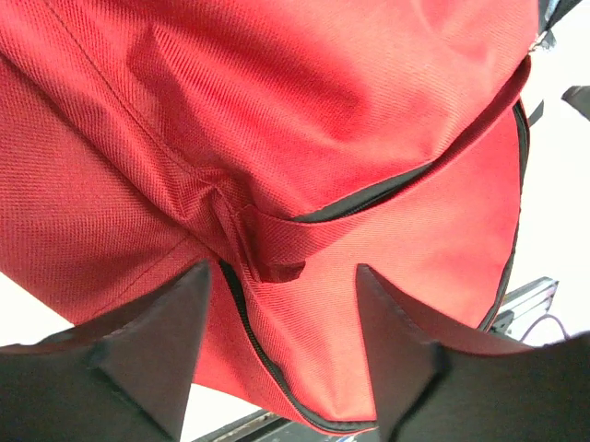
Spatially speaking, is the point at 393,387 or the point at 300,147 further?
the point at 300,147

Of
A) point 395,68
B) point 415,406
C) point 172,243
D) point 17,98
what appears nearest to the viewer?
point 415,406

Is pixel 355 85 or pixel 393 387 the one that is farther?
pixel 355 85

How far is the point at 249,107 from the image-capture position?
0.128 m

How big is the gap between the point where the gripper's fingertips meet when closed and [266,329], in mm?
37

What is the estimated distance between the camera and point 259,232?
14.8 centimetres

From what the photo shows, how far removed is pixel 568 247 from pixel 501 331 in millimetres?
272

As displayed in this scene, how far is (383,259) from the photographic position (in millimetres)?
226

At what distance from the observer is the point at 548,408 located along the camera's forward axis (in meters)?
0.040

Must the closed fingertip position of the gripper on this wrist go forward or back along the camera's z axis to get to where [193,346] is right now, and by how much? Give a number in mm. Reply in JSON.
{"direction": "back", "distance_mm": 27}

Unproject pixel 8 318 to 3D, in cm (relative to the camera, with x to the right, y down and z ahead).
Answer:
(-12.0, 3.8, 14.8)

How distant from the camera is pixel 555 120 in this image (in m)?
0.469

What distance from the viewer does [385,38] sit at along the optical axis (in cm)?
12.4

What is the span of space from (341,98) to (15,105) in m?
0.101

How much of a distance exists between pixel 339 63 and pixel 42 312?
159 millimetres

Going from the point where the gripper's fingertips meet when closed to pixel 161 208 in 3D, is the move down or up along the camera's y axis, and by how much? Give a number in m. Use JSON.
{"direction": "up", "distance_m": 0.025}

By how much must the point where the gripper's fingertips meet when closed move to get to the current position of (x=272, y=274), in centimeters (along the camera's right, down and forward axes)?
(-0.4, 0.3, 0.9)

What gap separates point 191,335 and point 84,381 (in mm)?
60

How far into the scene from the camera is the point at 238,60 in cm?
11.9

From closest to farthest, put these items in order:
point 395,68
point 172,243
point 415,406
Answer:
1. point 415,406
2. point 395,68
3. point 172,243

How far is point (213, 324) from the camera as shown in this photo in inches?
6.74

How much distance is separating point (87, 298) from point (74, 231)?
1.32 inches

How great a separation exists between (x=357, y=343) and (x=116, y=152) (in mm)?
162

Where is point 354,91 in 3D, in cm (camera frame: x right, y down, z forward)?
(2.0, -4.7, 12.6)

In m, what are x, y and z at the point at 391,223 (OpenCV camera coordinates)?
(0.057, -0.001, 0.221)

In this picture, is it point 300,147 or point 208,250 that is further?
point 208,250

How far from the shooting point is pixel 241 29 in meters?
0.111
